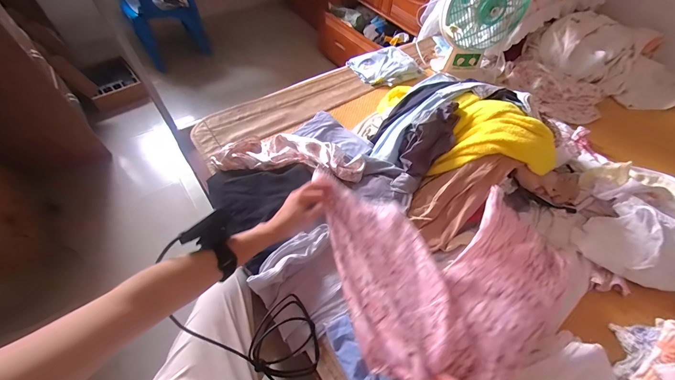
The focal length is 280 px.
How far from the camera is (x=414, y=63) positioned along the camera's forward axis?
3.605ft

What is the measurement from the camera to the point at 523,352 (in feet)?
1.542

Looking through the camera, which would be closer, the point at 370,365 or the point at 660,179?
the point at 370,365

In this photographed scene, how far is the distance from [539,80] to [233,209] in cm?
119.6

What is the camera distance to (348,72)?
1.108 metres

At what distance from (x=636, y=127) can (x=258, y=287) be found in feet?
4.701

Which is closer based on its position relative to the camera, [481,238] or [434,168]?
[481,238]

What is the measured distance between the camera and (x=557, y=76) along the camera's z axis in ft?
3.452

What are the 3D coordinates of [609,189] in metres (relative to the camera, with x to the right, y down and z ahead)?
(0.679, -0.001, 0.707)

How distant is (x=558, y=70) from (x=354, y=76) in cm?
75.5

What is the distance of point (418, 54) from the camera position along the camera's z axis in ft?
3.905

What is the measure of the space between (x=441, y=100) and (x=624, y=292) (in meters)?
0.603

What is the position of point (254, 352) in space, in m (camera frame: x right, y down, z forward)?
(-0.149, 0.292, 0.508)

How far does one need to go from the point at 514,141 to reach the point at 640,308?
0.486 m

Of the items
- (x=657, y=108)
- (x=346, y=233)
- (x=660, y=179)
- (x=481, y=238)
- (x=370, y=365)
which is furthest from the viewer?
(x=657, y=108)

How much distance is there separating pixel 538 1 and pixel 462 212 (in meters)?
0.934

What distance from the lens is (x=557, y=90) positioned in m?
1.057

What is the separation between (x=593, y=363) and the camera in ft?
1.627

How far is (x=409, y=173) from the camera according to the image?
744 millimetres

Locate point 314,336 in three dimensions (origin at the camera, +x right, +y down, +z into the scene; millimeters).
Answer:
(-45, 285, 554)

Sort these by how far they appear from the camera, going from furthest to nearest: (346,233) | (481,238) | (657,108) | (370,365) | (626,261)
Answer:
(657,108) → (626,261) → (481,238) → (346,233) → (370,365)

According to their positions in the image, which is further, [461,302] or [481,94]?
[481,94]

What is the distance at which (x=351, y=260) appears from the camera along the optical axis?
0.462m
